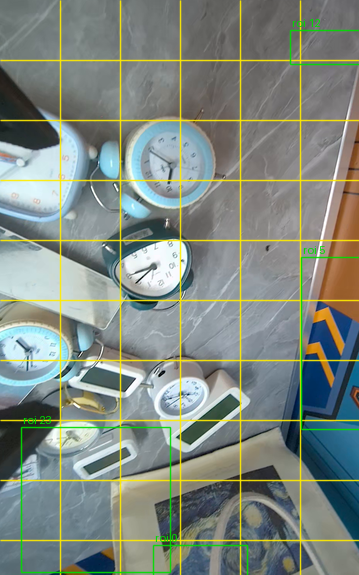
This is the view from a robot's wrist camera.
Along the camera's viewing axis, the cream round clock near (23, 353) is 29.1 cm out.
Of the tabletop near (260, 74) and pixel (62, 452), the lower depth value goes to the tabletop near (260, 74).
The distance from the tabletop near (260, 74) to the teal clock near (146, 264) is 24.1 cm.
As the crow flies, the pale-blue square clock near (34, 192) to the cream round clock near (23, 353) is 16.8 cm.
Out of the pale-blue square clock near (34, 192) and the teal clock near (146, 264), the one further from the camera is the teal clock.
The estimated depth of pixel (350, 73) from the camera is 30.6 cm.
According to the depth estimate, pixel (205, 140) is 24.0 cm from the camera.
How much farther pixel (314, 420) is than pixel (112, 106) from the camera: 33.2 cm.
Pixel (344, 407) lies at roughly 49.7 cm from the camera.
